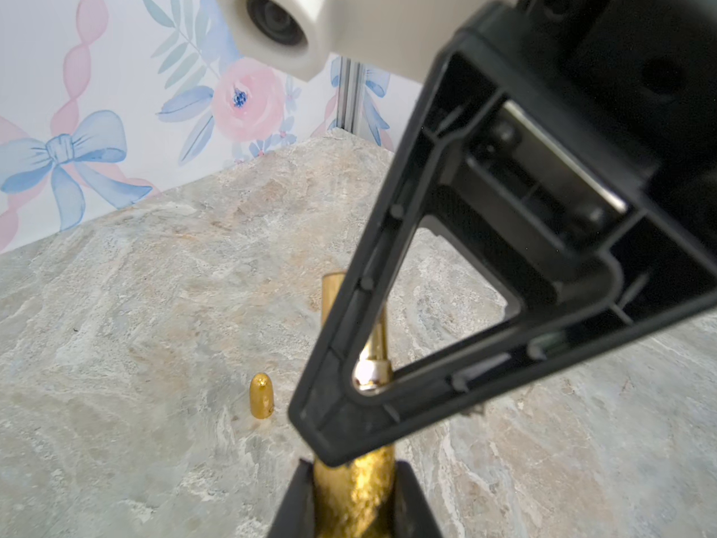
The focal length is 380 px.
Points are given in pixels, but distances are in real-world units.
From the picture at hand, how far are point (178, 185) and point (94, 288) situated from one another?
0.733 feet

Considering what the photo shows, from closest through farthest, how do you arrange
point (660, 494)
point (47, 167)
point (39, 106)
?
point (660, 494) → point (39, 106) → point (47, 167)

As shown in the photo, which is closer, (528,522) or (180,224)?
(528,522)

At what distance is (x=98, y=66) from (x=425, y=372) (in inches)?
20.13

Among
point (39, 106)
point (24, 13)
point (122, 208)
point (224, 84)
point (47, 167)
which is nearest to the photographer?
point (24, 13)

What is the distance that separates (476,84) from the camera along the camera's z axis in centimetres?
6.8

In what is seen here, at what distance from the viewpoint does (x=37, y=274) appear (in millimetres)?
389

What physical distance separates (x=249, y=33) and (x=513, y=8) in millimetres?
83

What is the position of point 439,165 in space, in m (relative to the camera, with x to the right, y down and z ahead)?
(0.016, -0.019, 0.076)

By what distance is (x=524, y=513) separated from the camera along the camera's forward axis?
28.9 cm

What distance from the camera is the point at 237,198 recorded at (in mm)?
535

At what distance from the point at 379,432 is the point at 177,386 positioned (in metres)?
0.296

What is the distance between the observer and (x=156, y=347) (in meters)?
0.348

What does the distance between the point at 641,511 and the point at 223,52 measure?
2.149ft

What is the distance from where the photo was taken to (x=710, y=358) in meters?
0.426

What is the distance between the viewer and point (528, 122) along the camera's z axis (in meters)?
0.064

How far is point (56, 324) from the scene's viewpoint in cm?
35.1

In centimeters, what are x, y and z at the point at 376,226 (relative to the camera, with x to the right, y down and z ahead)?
(0.4, -0.9, 8.2)

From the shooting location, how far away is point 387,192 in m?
0.079

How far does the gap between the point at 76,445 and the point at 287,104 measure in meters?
0.551

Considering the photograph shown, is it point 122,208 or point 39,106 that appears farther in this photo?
point 122,208

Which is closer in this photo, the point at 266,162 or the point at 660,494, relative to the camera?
the point at 660,494

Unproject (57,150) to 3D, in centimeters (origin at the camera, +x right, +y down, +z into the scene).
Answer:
(-34.0, -12.5, 42.3)
